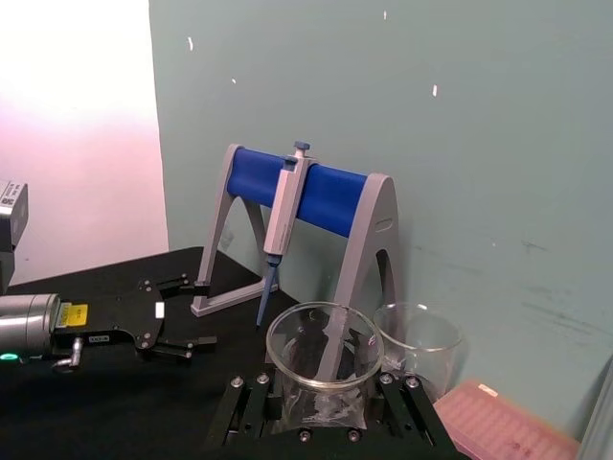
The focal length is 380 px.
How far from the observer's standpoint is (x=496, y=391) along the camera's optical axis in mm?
423

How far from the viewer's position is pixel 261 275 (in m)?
0.768

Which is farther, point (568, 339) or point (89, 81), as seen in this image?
point (89, 81)

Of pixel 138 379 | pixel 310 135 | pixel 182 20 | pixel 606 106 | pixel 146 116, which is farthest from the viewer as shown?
pixel 146 116

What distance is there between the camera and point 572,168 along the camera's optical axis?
12.99 inches

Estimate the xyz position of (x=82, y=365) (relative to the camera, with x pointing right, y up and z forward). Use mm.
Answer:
(-289, -177, 489)

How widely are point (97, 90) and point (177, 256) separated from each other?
0.476 metres

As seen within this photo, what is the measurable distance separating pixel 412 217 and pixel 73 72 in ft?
2.886

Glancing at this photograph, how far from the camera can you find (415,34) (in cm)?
42.0

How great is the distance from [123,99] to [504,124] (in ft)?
3.038

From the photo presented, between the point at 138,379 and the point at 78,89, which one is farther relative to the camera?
the point at 78,89

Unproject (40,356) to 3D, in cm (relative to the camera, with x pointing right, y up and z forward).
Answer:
(-25.5, -12.3, 36.1)

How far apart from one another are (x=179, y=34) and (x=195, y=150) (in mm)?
262

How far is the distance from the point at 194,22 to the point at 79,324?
2.250 ft

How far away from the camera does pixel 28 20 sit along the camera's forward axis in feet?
2.670

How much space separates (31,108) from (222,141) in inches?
18.66

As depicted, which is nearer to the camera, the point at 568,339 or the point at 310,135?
the point at 568,339

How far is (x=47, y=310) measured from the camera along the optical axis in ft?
1.134

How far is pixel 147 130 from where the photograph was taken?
1.028 m

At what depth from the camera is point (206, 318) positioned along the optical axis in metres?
0.612

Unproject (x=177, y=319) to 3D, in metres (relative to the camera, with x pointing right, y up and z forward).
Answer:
(-0.203, -0.144, 0.605)

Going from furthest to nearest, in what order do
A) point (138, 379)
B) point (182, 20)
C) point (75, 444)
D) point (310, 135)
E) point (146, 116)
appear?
1. point (146, 116)
2. point (182, 20)
3. point (310, 135)
4. point (138, 379)
5. point (75, 444)

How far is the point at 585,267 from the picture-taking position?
335mm
